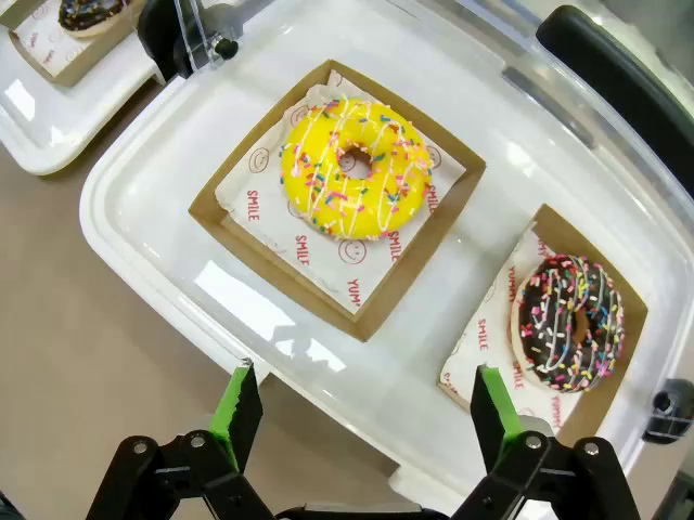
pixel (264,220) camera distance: 0.247 m
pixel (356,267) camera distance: 0.250 m
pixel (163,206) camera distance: 0.239 m
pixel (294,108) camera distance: 0.241 m
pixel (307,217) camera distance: 0.231 m
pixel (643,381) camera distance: 0.252 m
